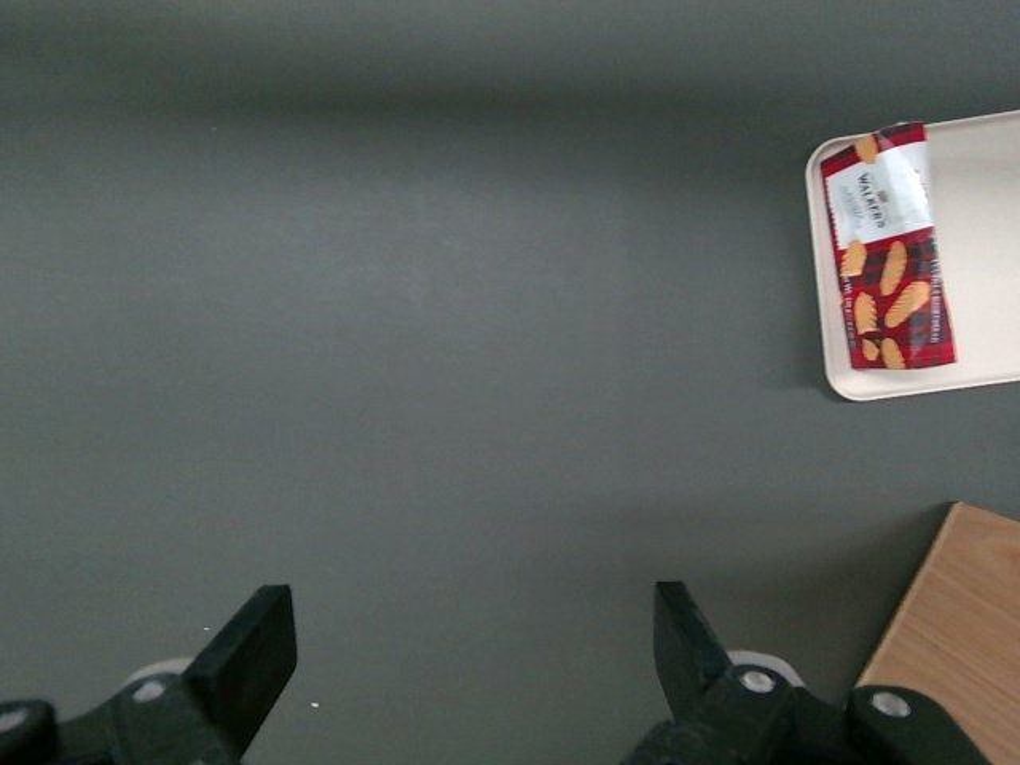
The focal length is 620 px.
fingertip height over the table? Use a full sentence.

The tool tip's height over the table is 0.493m.

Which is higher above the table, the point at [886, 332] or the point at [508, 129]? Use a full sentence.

Of the point at [886, 332] and the point at [508, 129], the point at [886, 332] is higher.

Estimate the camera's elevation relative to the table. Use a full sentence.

The lens's height over the table is 0.651m.

